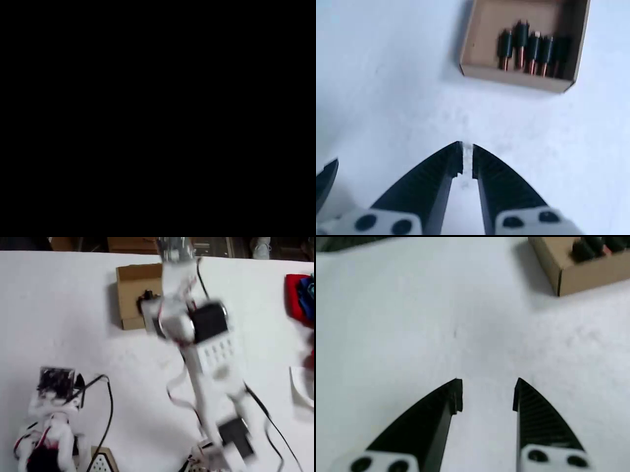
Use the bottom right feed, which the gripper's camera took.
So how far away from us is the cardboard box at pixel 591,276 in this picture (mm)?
261 mm
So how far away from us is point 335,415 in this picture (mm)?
279 mm
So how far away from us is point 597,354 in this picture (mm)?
236 mm
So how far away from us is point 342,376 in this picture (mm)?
309 mm
